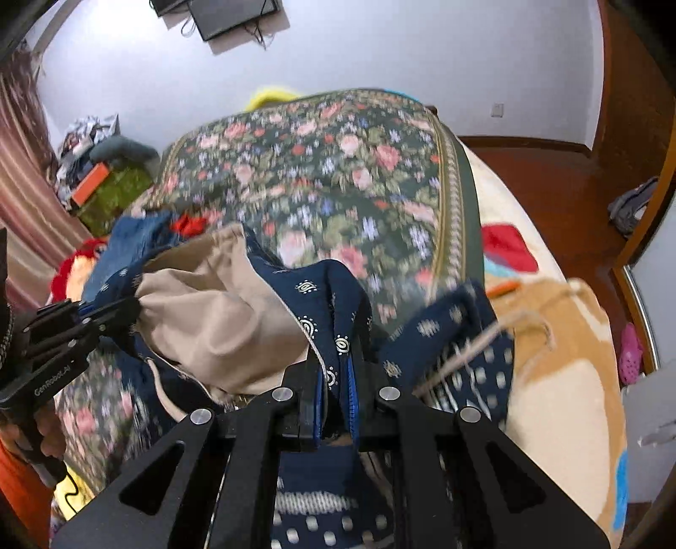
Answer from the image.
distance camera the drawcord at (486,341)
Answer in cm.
Somewhere near 16.9 centimeters.
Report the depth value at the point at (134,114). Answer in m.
Approximately 1.023 meters.
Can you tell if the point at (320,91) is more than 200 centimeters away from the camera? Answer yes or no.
No
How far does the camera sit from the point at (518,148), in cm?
It's 115.2 centimeters away.
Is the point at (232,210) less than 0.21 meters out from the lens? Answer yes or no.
No
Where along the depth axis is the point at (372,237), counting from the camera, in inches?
The depth is 11.7 inches.
